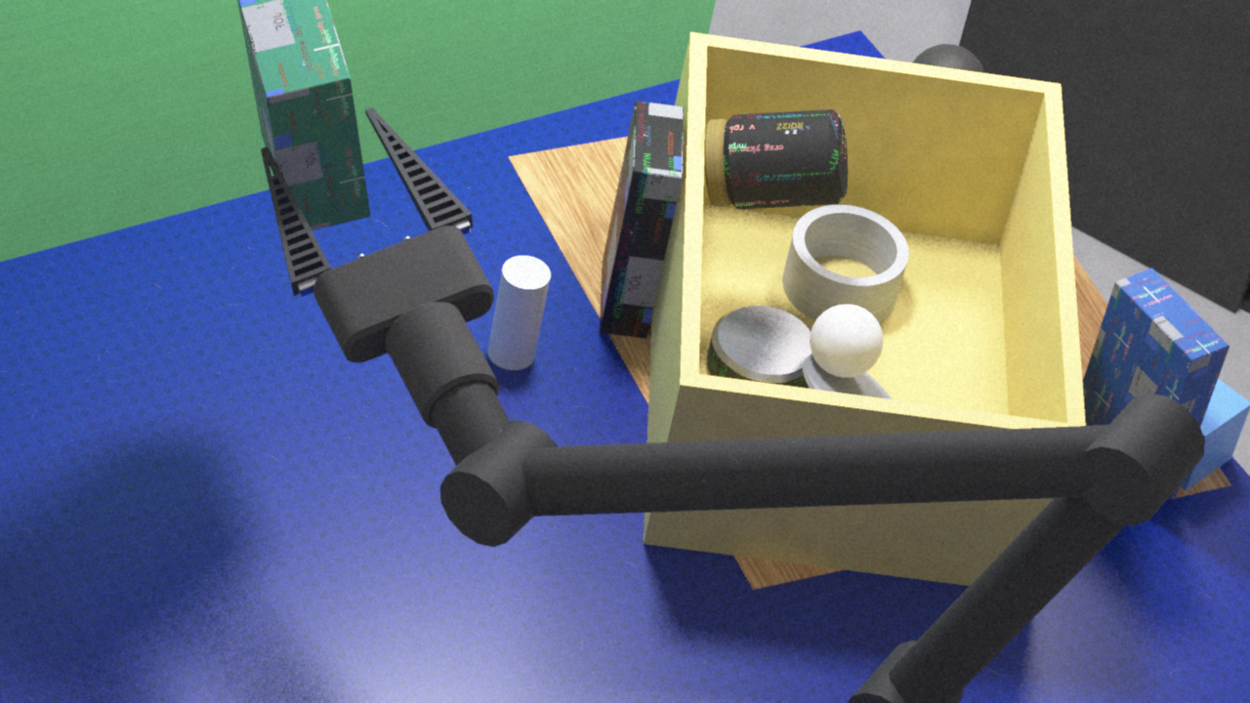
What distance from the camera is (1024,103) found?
10.633 ft

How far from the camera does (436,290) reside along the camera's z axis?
9.029ft

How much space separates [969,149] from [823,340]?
9.93 inches

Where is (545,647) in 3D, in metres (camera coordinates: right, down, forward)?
(-0.058, 0.216, 2.958)

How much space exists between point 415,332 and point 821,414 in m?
0.366

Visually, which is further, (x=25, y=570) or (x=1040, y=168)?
(x=1040, y=168)

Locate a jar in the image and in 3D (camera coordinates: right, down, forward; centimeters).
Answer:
(776, 159), at (11.6, -14.7, 309.9)

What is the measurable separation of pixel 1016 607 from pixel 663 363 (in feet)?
1.589

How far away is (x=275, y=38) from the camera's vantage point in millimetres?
2807

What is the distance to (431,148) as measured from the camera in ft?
10.924

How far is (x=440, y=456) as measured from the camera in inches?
121.28

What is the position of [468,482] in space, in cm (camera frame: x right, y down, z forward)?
(-10.2, 8.6, 265.0)

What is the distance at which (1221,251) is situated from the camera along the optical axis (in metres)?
4.691

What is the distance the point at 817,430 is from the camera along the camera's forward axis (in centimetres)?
295.8

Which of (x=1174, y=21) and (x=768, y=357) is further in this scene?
(x=1174, y=21)

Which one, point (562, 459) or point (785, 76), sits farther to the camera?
point (785, 76)

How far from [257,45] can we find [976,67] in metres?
0.824

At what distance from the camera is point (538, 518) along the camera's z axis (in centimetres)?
305.0
